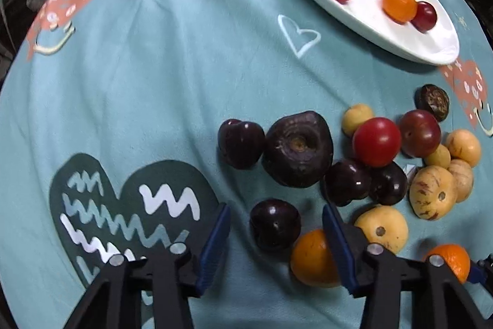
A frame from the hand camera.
**Question:** the dark plum, width
[m] Tell me briefly.
**Answer:** The estimated width of the dark plum is 0.031m.

**Question:** What is the depth value of the orange tomato? [m] Use a full sentence.
**Answer:** The orange tomato has a depth from the camera of 0.107m.

**Question:** Measure how far the dark plum at (x=274, y=224) and the orange tomato at (x=311, y=260) are from each other. [m] Use a full sentence.
**Answer:** The 3D distance between the dark plum and the orange tomato comes to 0.029m.

